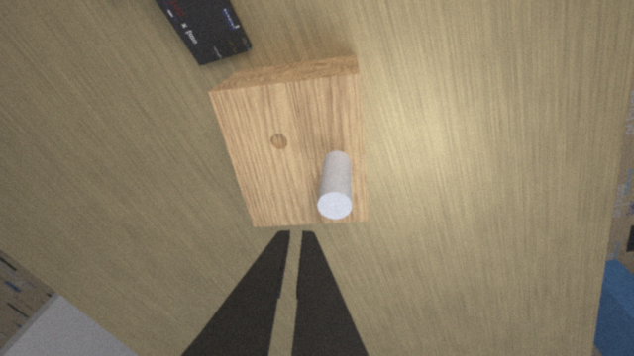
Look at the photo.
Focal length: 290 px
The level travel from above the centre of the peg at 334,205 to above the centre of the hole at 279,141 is 41 millimeters.
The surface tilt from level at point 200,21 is 21 degrees.
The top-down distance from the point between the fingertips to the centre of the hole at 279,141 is 25 millimeters.
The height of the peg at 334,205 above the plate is 46 millimeters.
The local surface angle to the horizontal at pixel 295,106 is 0 degrees.
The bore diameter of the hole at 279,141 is 11 millimeters.
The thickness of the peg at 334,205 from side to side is 18 millimeters.
